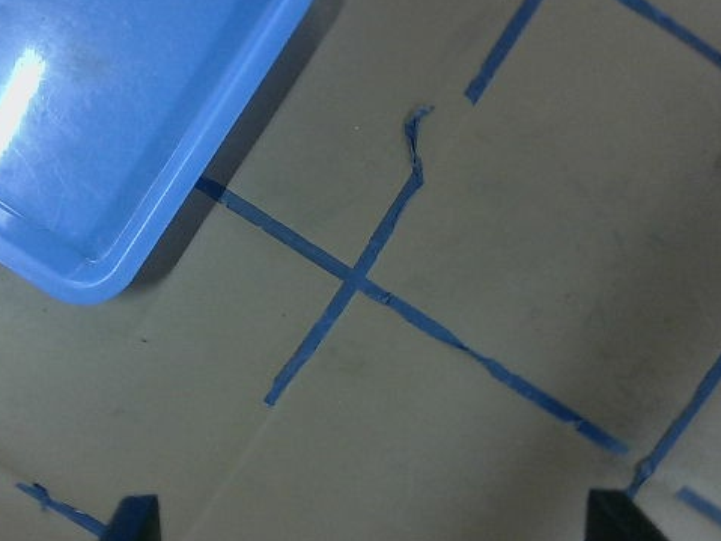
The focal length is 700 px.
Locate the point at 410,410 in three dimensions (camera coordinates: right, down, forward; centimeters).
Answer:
(3.3, 9.3, 46.9)

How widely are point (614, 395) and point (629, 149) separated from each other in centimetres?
16.2

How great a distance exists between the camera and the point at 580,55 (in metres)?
0.439

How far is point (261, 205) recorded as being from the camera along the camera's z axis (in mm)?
443

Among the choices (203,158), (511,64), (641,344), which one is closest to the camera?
(203,158)

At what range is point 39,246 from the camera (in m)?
0.429

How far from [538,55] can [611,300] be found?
16.5 centimetres

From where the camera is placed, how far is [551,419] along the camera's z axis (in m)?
0.475

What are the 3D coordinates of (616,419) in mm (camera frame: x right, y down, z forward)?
(171, 99, 478)

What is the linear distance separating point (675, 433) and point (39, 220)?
1.450ft

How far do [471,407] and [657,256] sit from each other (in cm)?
15.5

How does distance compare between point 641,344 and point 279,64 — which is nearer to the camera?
point 279,64

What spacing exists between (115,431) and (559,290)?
1.012 feet

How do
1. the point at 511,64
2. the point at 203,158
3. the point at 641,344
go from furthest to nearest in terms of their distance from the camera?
the point at 641,344
the point at 511,64
the point at 203,158

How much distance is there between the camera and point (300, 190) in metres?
0.443

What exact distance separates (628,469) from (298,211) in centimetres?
28.2

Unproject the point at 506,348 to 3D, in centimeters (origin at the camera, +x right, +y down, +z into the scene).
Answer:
(9.6, 5.1, 46.6)

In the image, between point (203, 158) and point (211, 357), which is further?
point (211, 357)

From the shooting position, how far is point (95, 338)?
45.0 cm

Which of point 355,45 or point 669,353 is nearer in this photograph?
point 355,45

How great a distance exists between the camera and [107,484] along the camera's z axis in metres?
0.466

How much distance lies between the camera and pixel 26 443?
0.459 metres

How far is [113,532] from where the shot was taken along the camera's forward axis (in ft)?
0.415
